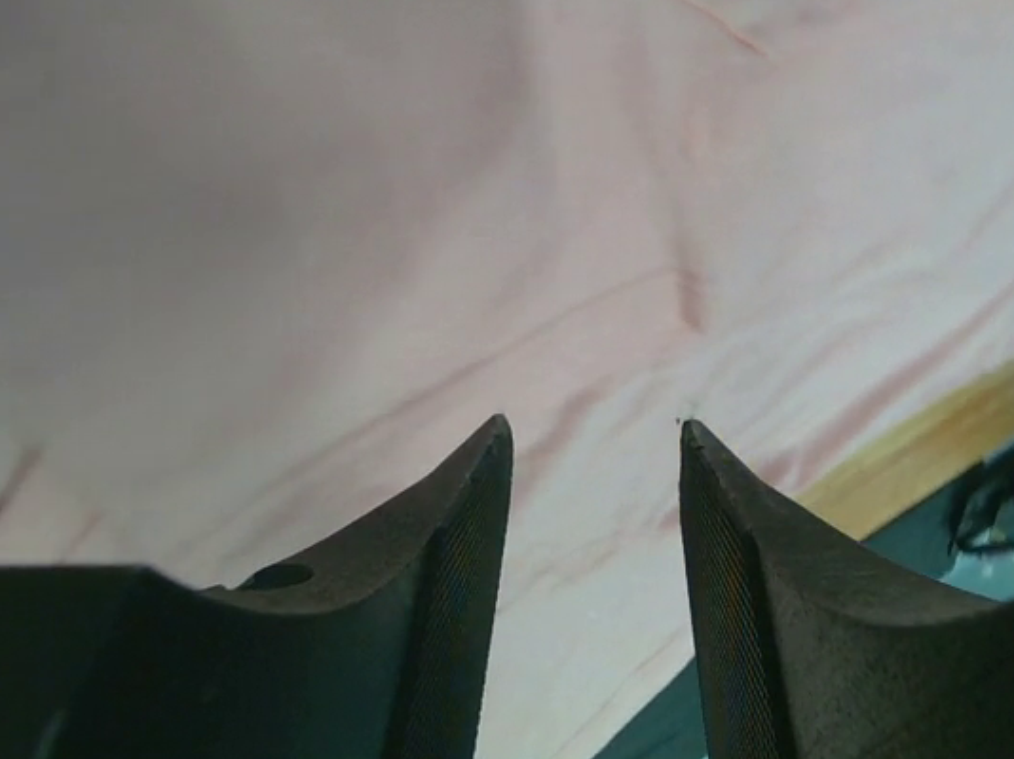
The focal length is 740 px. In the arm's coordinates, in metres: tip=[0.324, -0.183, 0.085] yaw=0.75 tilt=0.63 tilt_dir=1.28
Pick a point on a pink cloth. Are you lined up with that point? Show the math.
Pink cloth: pixel (369, 166)
Going straight down, the gripper lands at: (449, 281)
Offset right in the image ≈ -0.017 m
Offset up in the image ≈ 0.036 m
Image right, in the arm's axes = (cos(yaw), sin(yaw)) = (cos(0.75), sin(0.75)) = (0.732, 0.682)
Image up, in the arm's axes = (-sin(yaw), cos(yaw)) = (-0.682, 0.732)
Move = offset right × image right + offset up × image up = -0.017 × (0.732, 0.682) + 0.036 × (-0.682, 0.732) = (-0.037, 0.015) m
Target = tip + move = (0.324, -0.183) + (-0.037, 0.015) = (0.287, -0.168) m
Distance to move = √((-0.037)² + 0.015²) = 0.040 m
Lined up (within 0.02 m)? 0.040 ≥ 0.02, so no
